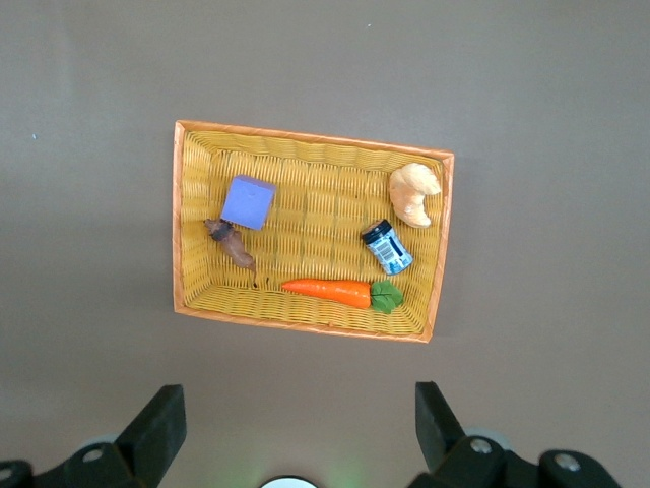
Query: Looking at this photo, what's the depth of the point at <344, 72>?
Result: 59.2cm
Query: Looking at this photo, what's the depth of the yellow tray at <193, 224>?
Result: 59.3cm
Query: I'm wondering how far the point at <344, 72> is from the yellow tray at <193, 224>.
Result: 32.3cm
